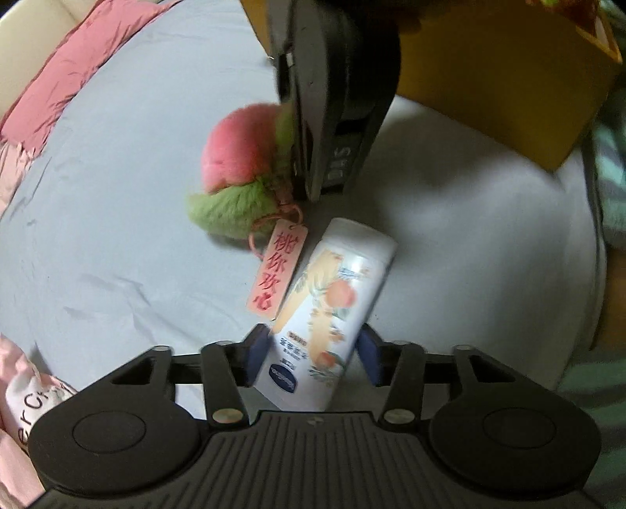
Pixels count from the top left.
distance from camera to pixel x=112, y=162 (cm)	27.6
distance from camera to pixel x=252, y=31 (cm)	30.3
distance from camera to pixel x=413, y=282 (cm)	15.4
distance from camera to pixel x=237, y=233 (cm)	16.3
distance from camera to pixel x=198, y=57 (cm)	31.3
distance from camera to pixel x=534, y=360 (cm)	12.0
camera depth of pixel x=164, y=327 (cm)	18.2
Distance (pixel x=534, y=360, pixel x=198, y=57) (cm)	48.3
